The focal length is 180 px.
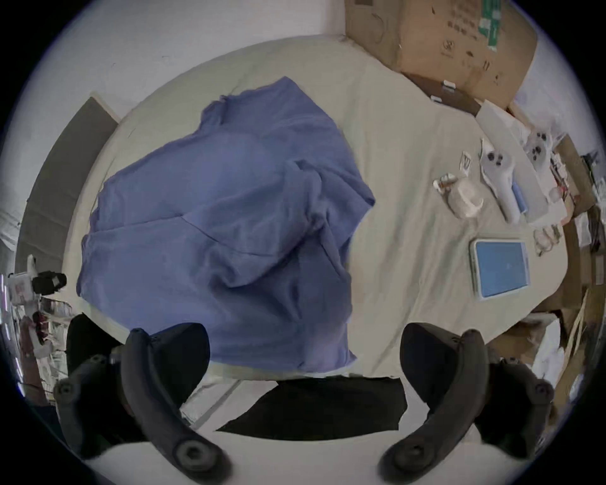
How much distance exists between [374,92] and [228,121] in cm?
27.7

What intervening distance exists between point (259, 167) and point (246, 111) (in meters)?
0.14

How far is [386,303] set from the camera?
16.0 centimetres

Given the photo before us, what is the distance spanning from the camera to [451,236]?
167 millimetres

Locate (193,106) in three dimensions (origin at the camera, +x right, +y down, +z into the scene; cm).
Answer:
(-27.9, -34.4, 31.1)

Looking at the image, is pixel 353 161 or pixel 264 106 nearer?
pixel 353 161

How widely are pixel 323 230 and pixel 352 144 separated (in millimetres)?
136

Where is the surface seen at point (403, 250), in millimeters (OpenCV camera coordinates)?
(106, 8, 171)

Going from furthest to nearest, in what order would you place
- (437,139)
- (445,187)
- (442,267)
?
(437,139), (445,187), (442,267)

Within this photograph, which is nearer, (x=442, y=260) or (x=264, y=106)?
(x=442, y=260)

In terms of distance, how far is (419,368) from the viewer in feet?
0.22

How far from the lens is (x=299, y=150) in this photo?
0.668ft

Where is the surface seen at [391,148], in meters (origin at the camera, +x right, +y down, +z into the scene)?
(0.122, -0.130, 0.207)

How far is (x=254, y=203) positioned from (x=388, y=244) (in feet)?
0.49

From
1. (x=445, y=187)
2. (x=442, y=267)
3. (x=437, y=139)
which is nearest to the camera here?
(x=442, y=267)

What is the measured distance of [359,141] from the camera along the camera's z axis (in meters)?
0.21

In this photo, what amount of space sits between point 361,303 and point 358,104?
0.30 metres

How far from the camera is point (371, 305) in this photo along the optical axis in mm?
161

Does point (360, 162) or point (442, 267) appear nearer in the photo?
point (442, 267)

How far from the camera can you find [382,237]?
17.7 cm

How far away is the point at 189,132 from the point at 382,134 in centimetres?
35.8

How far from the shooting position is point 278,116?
226 mm

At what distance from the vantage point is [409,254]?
169mm
